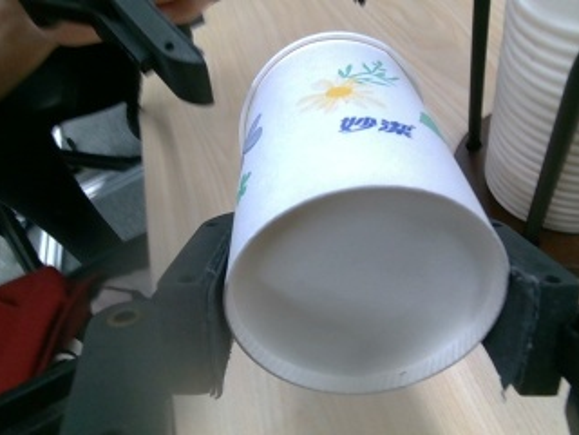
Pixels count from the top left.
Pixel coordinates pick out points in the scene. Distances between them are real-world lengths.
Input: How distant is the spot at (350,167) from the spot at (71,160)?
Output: approx 1468 mm
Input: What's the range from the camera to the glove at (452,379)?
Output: I'd need a view that shows the glove, and this one doesn't.
